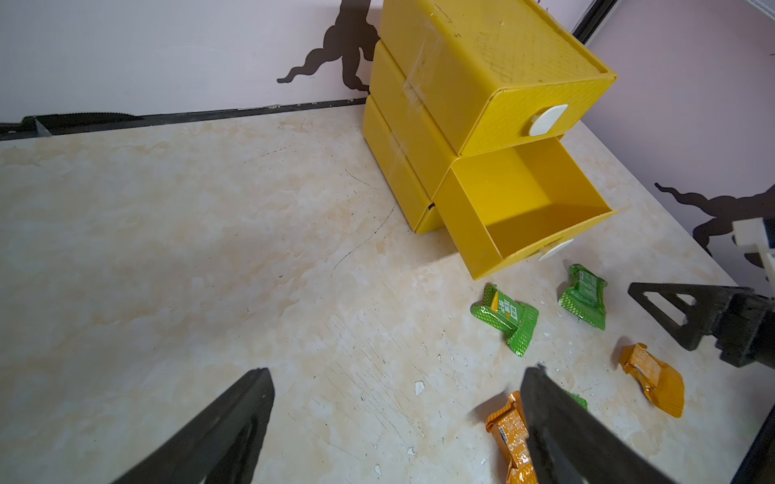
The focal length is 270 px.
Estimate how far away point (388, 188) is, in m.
0.43
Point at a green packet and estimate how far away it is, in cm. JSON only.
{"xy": [512, 316], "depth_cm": 35.2}
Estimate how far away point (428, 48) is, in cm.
26.4
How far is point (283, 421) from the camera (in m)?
0.26
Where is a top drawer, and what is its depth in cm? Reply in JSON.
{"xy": [493, 64], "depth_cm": 23.7}
